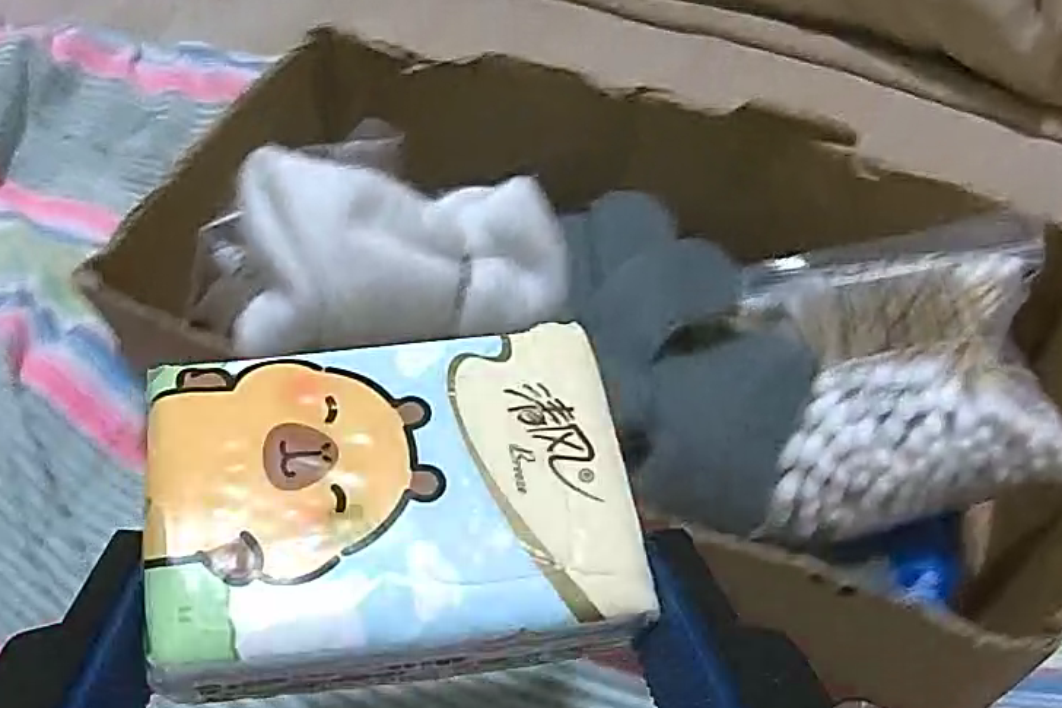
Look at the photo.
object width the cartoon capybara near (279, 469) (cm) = 3.8
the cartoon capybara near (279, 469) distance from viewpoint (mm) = 113
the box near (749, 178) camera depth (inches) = 9.5
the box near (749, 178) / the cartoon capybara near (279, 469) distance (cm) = 18.2
